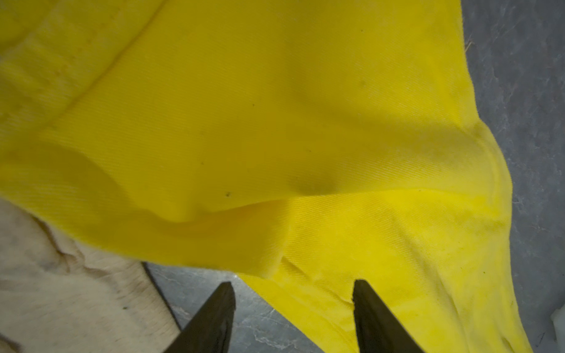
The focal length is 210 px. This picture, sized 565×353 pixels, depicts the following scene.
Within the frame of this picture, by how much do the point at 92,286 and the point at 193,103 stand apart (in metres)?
0.101

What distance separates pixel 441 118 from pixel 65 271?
9.09 inches

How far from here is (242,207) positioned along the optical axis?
122 mm

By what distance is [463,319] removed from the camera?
239 millimetres

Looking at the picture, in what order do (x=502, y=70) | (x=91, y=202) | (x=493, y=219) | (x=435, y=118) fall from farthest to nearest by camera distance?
(x=493, y=219), (x=502, y=70), (x=435, y=118), (x=91, y=202)

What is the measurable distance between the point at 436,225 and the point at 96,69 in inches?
9.47

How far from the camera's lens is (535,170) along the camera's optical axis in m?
0.224

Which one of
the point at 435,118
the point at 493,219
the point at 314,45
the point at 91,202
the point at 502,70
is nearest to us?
the point at 91,202

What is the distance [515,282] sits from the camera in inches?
11.67

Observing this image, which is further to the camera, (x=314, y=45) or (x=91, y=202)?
(x=314, y=45)

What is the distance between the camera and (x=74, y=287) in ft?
0.350

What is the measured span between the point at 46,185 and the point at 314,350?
0.223 m

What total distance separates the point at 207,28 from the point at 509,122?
26.1 cm

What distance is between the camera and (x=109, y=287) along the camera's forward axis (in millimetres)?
111

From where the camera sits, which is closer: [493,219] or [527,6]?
[527,6]

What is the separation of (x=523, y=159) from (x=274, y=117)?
0.274 m

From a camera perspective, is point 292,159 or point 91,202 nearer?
point 91,202

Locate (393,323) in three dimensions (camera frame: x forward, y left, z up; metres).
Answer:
(0.069, -0.037, -0.046)

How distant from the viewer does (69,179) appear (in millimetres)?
84

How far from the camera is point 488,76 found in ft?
0.529

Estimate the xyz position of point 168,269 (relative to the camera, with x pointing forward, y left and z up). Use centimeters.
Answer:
(12.8, 6.9, -5.3)

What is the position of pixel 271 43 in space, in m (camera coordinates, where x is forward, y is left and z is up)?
(0.106, 0.006, 0.063)

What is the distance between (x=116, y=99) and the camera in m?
0.093
